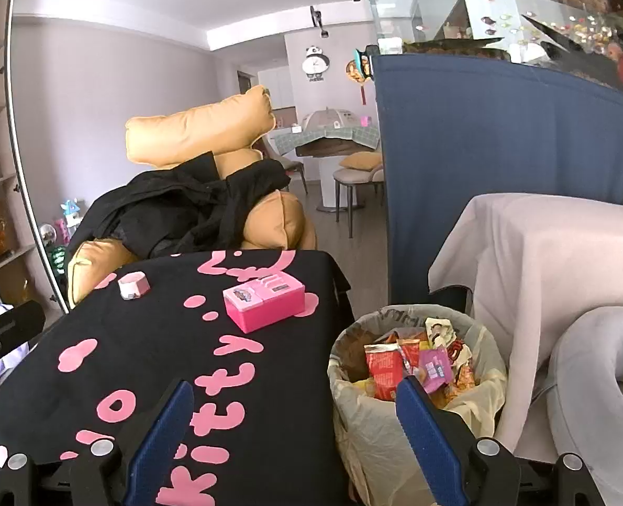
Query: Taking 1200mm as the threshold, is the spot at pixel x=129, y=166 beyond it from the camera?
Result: yes
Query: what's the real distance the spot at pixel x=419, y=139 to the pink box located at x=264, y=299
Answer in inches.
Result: 15.4in
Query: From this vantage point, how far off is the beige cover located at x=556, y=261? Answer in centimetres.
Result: 31.0cm
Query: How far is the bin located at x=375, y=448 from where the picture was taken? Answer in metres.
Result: 0.266m
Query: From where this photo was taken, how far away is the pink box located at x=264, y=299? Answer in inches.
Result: 18.0in
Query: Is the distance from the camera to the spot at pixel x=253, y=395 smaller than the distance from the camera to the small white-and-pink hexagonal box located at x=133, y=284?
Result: yes
